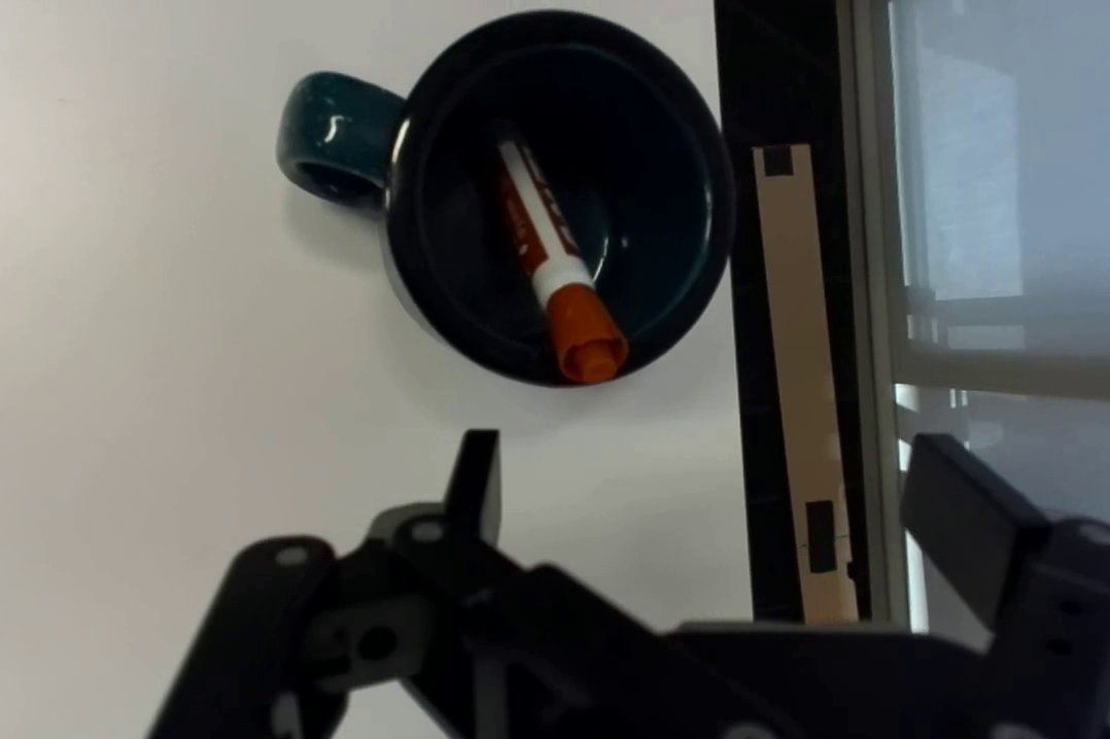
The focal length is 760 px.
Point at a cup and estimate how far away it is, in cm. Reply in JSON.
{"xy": [660, 237], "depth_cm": 26.2}
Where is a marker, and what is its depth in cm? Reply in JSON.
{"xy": [543, 232], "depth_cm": 23.2}
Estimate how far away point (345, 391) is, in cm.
28.1
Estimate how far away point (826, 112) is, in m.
1.130
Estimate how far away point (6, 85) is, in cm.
24.6
